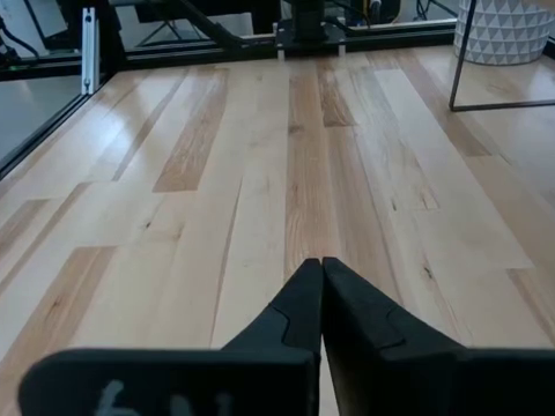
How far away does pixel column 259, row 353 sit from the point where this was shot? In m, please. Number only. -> 0.036
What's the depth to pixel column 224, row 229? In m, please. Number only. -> 0.318
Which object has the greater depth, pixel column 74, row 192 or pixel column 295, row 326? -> pixel column 74, row 192
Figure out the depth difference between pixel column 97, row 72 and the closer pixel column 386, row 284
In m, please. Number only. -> 0.389
